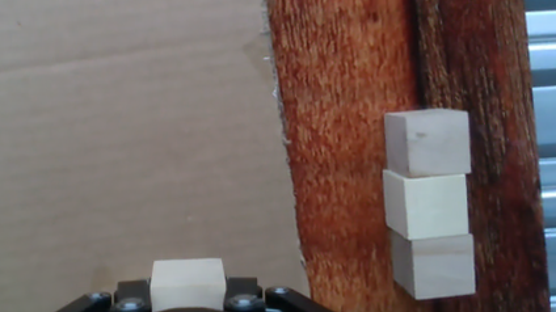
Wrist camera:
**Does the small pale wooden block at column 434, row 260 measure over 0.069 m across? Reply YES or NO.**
NO

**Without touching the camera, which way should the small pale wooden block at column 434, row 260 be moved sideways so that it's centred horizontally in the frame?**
left

